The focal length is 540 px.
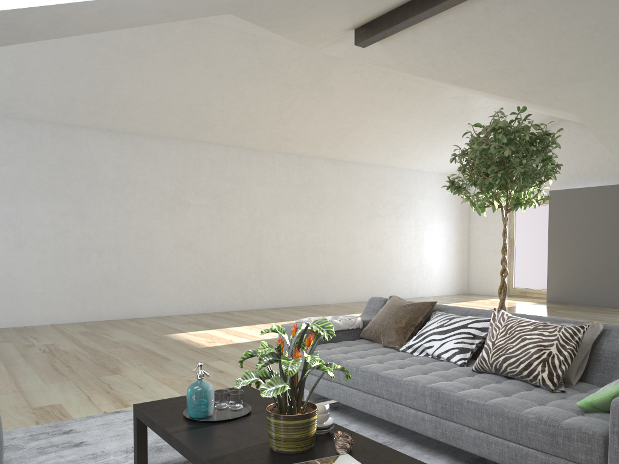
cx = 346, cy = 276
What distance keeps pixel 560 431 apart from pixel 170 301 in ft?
24.1

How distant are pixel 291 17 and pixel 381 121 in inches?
189

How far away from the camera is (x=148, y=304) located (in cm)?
825

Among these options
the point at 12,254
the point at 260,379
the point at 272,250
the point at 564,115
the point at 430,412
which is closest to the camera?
the point at 260,379

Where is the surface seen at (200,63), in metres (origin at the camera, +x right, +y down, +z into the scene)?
(-1.87, -2.72, 6.86)

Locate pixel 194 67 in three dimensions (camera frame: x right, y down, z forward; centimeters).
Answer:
(-196, -269, 690)

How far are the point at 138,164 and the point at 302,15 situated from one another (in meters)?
4.38

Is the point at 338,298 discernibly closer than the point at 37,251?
No

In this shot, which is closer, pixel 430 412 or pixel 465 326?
pixel 430 412

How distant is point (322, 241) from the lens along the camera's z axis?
10.2m

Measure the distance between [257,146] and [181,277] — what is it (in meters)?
2.58

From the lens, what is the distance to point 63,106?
7.06 m

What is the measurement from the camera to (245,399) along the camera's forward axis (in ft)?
8.62

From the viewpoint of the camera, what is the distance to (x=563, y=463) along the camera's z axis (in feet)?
6.79

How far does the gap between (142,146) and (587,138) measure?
813 cm

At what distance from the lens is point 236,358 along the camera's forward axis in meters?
5.19

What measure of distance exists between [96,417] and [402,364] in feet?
6.38

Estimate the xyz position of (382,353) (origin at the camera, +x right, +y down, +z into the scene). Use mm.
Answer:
(227, 489, 3419)

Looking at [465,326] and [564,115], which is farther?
[564,115]

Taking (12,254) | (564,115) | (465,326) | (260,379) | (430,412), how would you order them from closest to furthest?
(260,379)
(430,412)
(465,326)
(12,254)
(564,115)

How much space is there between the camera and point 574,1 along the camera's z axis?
5.04 m

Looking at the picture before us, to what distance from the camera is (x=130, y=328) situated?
280 inches

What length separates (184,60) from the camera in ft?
22.1
